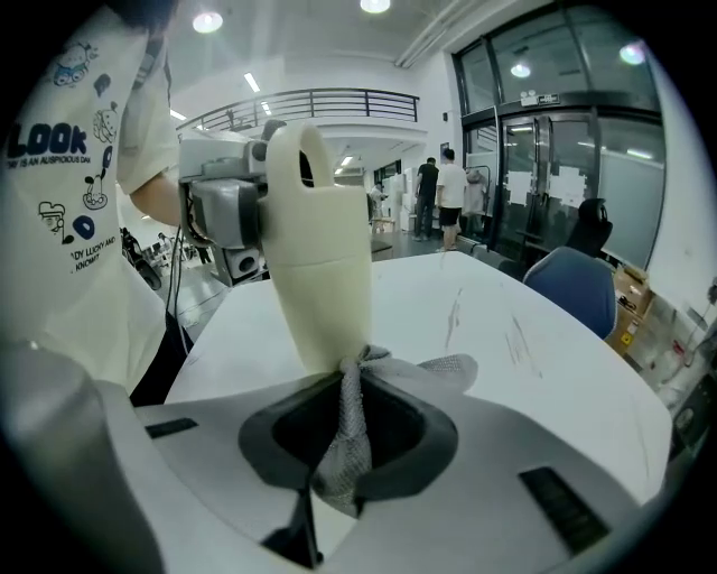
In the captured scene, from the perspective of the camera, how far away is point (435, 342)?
0.223m

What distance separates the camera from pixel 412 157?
12.767 feet

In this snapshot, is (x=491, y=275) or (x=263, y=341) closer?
(x=263, y=341)

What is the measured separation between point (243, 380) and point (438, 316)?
0.310 m

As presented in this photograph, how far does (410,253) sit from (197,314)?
3391mm

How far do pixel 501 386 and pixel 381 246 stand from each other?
69.51 inches

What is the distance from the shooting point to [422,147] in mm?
3408

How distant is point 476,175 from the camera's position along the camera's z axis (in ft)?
7.552

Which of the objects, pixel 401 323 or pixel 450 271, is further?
pixel 450 271

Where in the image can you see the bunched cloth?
(345, 436)

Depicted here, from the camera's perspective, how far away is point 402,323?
0.265 meters

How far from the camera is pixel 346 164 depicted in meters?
4.184

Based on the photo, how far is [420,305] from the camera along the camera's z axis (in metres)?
0.298

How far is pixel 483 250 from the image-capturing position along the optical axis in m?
2.883

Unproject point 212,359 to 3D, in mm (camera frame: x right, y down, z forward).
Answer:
(-225, 109, 209)

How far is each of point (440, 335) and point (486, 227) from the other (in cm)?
387.8

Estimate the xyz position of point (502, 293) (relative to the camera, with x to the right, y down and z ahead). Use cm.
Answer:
(32.3, 0.6, 30.0)

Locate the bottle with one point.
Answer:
(322, 252)

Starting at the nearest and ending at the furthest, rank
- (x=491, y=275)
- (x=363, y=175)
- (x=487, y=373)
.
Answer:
(x=487, y=373)
(x=491, y=275)
(x=363, y=175)
